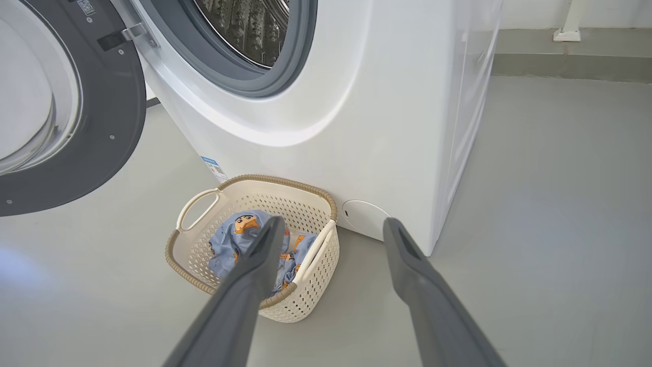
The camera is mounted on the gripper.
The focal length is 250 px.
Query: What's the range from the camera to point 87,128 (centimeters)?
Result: 40.6 cm
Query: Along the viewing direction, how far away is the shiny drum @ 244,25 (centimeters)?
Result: 45.0 cm
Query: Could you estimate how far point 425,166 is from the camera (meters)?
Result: 0.277 m
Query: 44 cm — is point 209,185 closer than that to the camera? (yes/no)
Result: No
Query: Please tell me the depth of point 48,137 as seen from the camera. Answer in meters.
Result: 0.374 m
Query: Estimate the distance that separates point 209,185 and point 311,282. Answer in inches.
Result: 20.9 in
